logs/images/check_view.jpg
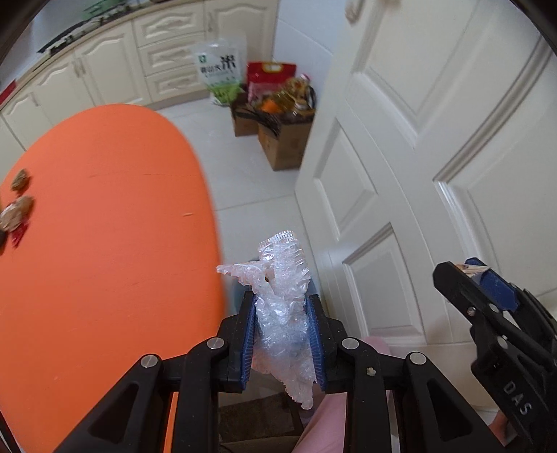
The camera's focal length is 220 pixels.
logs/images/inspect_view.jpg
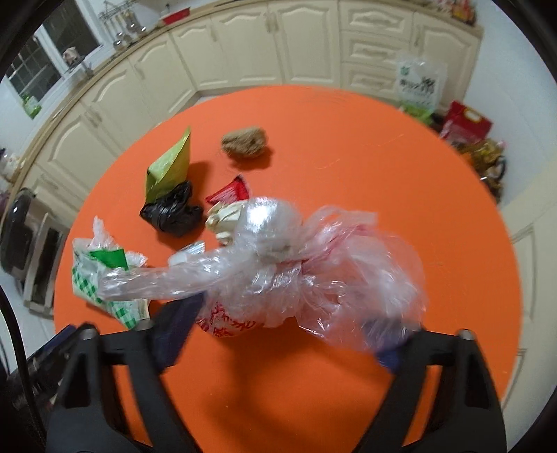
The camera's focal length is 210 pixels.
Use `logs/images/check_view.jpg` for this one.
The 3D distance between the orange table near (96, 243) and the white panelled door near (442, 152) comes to 43.1 cm.
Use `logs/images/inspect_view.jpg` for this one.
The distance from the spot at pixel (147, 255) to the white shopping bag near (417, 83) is 135.5 cm.
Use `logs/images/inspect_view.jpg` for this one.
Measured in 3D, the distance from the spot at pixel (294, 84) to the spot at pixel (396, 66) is 70.8 cm.
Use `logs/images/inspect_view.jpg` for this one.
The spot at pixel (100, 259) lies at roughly 13.2 cm from the camera.
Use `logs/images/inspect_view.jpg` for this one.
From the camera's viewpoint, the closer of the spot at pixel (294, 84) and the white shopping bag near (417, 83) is the white shopping bag near (417, 83).
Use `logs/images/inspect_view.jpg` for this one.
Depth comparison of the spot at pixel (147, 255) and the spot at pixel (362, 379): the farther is the spot at pixel (147, 255).
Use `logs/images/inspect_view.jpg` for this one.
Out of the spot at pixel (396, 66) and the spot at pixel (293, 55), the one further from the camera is the spot at pixel (293, 55).
